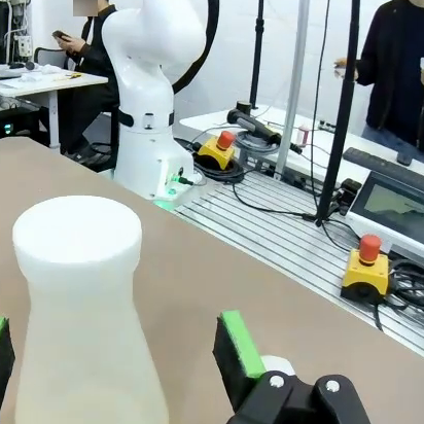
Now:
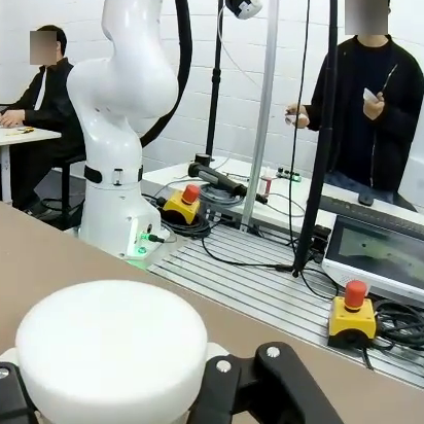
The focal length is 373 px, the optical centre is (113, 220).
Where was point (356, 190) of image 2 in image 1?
[399, 150]
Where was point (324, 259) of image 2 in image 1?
[349, 212]
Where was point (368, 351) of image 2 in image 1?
[380, 307]
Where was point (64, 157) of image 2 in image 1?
[112, 102]
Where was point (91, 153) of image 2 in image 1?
[124, 98]
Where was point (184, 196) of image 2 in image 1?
[219, 141]
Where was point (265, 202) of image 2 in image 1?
[299, 152]
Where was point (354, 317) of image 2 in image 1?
[367, 271]
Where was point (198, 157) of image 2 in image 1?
[239, 105]
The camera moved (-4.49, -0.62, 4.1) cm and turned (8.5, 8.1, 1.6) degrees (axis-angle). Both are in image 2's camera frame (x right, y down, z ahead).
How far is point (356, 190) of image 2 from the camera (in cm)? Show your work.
Match in image 1: (399, 150)
Lens distortion: too large to triangulate
Depth by eye ≈ 124.8 cm
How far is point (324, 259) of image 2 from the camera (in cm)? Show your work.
Match in image 1: (349, 212)
Lens distortion: too large to triangulate
Depth by eye ≈ 67.7 cm
